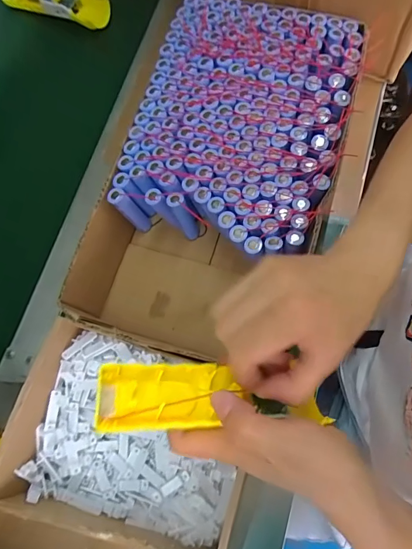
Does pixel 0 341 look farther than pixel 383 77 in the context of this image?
Yes

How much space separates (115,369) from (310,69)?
1.206 ft

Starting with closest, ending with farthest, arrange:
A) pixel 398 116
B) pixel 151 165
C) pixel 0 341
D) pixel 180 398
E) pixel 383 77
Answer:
pixel 180 398 → pixel 151 165 → pixel 383 77 → pixel 0 341 → pixel 398 116

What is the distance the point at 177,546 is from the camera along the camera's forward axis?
0.312 metres

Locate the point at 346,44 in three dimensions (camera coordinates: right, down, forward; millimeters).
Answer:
(159, -256, 409)

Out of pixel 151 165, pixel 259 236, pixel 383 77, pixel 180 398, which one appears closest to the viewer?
pixel 180 398

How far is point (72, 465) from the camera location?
1.201 ft

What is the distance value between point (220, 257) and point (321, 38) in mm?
271

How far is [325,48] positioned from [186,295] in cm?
31.8

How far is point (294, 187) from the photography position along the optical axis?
0.378m

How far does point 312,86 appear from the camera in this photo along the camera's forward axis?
1.319ft

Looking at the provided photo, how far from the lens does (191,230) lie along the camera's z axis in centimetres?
44.2

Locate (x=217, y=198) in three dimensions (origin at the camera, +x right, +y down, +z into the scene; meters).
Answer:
(0.015, -0.077, 0.388)

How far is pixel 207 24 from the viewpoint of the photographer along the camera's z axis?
44.3cm

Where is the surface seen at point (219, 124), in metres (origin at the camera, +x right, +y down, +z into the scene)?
(0.018, -0.161, 0.409)

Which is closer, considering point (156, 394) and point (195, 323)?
point (156, 394)

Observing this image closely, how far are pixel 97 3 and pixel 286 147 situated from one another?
1.213 feet

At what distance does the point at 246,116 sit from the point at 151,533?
0.415m

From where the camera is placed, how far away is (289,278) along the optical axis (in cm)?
21.8

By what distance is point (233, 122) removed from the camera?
40.7cm

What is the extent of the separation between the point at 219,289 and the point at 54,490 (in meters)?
0.252

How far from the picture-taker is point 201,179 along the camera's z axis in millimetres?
397
